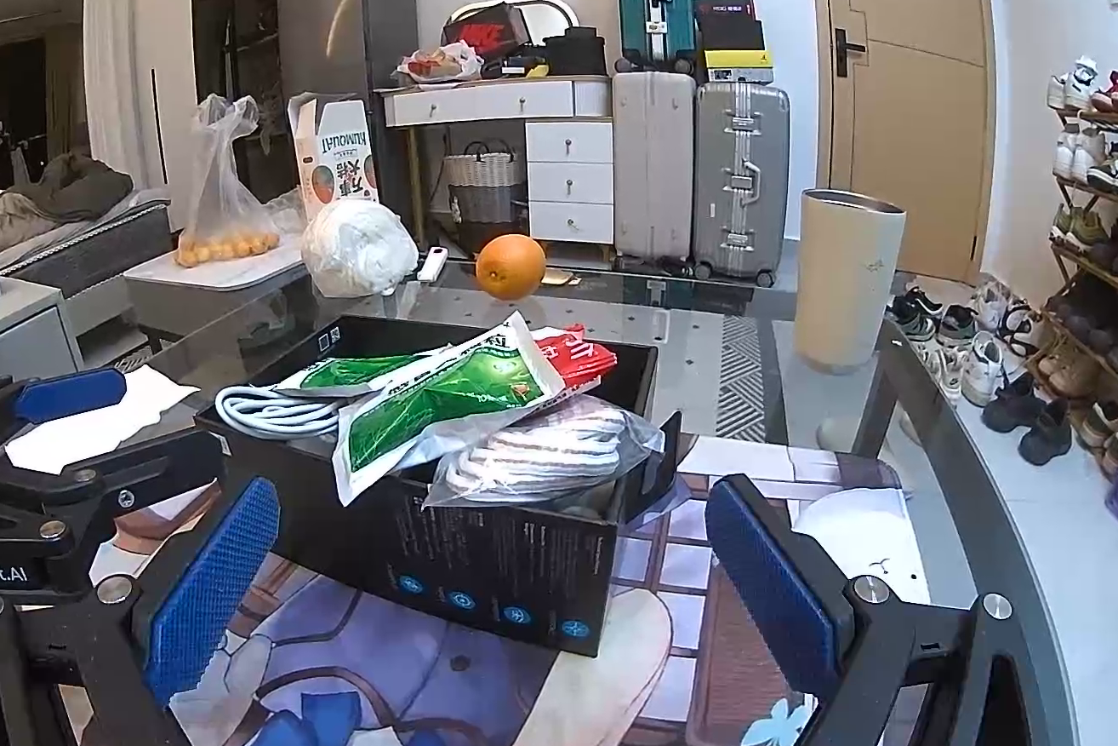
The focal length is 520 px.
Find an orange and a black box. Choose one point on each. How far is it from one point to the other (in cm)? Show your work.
Orange: pixel (512, 264), depth ≈ 48.1 cm
Black box: pixel (512, 571), depth ≈ 15.8 cm
Difference in the image plane ≈ 14.2 cm
Depth difference = 48.1 - 15.8 = 32.3 cm
Total distance = √(difference in the image plane² + depth difference²) = √(14.2² + 32.3²) = 35.3 cm
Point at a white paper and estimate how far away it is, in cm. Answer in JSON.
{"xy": [54, 444], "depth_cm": 29.4}
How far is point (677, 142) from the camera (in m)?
1.697
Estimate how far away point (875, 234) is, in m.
0.278
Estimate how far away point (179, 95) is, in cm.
257.0
